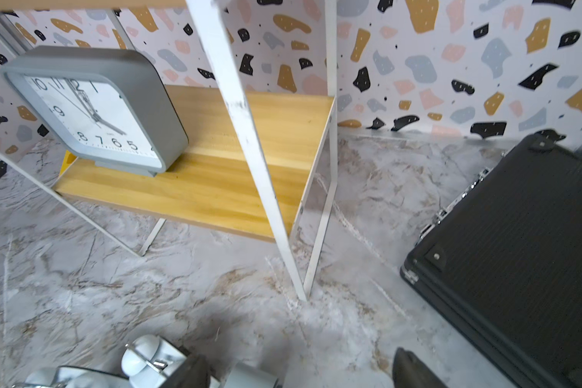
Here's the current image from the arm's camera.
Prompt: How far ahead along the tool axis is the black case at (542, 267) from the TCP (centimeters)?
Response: About 17.3 cm.

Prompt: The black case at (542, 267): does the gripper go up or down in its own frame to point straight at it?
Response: Down.

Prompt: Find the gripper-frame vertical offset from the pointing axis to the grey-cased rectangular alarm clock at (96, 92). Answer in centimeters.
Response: 8.1 cm up.

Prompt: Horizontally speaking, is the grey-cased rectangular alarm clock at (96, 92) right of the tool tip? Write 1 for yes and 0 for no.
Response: 0

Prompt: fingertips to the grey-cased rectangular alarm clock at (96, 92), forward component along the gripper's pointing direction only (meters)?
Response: About 0.181 m.

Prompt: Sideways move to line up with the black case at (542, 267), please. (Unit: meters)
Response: 0.266 m to the right.

